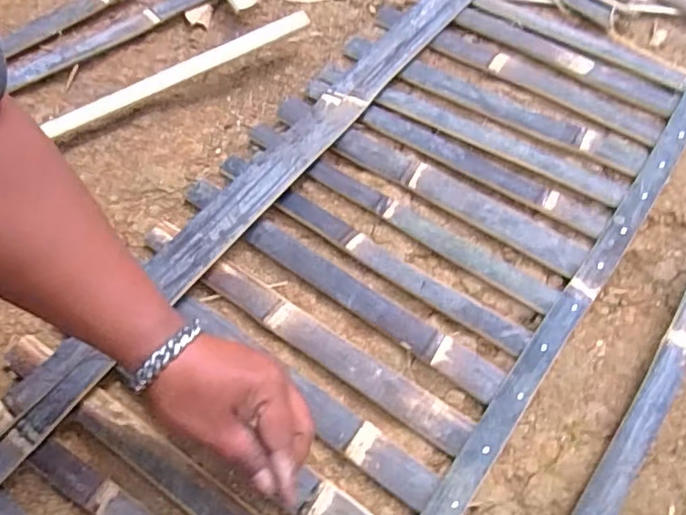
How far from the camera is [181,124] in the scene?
0.69 metres

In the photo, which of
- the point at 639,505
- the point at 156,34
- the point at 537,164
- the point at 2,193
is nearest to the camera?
the point at 2,193

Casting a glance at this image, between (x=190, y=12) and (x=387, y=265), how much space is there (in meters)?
0.45

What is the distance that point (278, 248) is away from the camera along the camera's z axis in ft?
1.93

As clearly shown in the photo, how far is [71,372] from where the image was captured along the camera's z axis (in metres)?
0.51

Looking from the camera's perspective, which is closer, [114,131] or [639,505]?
[639,505]

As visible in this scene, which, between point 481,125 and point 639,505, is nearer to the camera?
point 639,505

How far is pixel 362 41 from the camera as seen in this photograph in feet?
2.39

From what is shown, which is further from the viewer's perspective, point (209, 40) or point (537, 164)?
point (209, 40)

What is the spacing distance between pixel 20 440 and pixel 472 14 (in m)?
0.68

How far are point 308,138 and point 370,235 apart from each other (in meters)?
0.13

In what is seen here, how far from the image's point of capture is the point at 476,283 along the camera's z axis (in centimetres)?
55.3

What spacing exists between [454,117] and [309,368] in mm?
327

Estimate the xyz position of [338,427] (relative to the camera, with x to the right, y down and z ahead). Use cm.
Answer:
(-0.3, 14.2, 48.4)

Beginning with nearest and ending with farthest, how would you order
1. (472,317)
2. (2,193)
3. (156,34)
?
(2,193), (472,317), (156,34)

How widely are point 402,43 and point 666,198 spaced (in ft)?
1.15

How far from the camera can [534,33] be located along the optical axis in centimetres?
70.3

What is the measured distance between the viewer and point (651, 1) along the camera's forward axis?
70.6cm

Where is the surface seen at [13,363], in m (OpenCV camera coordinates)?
(-0.296, 0.096, 0.541)

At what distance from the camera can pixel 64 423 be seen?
516mm

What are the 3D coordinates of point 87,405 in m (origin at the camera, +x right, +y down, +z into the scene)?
(-0.220, 0.128, 0.515)

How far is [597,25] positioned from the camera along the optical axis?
27.42 inches

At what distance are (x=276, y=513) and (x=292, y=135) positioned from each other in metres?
0.38
